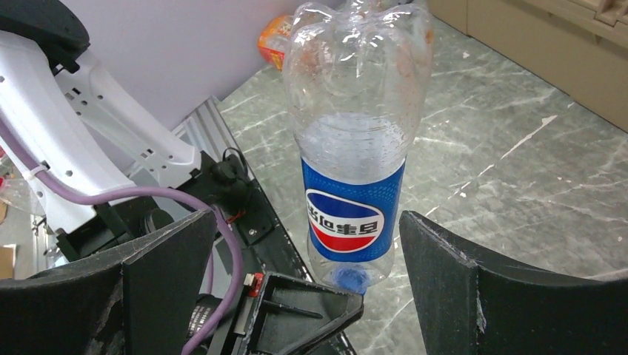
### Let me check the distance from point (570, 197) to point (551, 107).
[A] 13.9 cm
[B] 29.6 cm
[A] 13.9 cm

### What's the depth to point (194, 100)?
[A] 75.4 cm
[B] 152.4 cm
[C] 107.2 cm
[A] 75.4 cm

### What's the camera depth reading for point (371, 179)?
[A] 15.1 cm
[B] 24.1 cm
[A] 15.1 cm

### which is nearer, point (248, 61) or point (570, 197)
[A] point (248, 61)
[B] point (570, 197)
[B] point (570, 197)

